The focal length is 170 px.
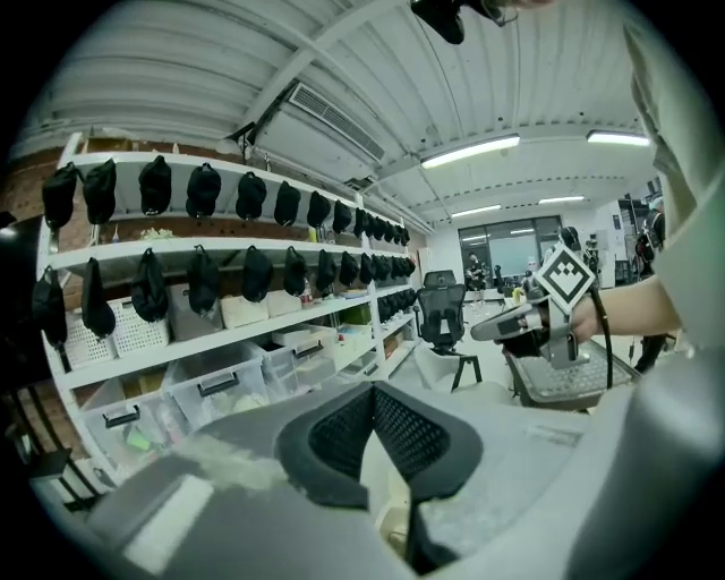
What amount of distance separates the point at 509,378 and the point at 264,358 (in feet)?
6.784

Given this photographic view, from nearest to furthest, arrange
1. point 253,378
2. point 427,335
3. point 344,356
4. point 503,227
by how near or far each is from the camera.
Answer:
point 253,378
point 344,356
point 427,335
point 503,227

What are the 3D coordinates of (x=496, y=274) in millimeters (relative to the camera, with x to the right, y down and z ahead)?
(3316, -503, 3663)

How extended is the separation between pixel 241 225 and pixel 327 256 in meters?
0.857

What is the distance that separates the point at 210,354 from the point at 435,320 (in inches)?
75.52

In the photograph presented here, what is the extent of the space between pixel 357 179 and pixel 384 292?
4.923ft

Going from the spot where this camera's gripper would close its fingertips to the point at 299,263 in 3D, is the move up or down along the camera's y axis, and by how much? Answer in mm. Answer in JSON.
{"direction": "up", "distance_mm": 216}

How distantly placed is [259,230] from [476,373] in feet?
6.412

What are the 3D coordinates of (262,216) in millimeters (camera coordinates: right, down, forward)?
(-853, -649, 1230)

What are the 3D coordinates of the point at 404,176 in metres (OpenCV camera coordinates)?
(0.637, -1.878, 2.351)

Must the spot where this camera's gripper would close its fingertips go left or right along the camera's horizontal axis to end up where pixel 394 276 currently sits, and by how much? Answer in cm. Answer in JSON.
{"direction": "right", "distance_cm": 32.3}

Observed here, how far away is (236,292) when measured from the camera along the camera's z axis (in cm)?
111.1

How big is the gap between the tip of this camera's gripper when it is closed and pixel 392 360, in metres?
1.906

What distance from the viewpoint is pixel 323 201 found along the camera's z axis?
99.3 cm

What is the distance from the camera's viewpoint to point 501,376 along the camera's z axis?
1.377m

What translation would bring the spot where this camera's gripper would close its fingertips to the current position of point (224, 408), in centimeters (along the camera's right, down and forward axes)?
(-60.8, 43.6, 41.9)

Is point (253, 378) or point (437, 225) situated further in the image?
point (437, 225)

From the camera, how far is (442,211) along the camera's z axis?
3.603 m

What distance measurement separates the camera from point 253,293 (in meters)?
0.701

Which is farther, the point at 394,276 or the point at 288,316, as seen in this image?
the point at 394,276

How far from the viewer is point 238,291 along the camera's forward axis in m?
1.125

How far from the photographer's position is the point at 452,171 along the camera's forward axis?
7.224 feet

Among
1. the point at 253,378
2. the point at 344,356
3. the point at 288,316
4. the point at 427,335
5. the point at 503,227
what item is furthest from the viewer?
the point at 503,227

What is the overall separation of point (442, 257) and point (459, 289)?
3.326m

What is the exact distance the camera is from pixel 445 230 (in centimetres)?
432.8

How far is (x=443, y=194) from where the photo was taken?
296.7 cm
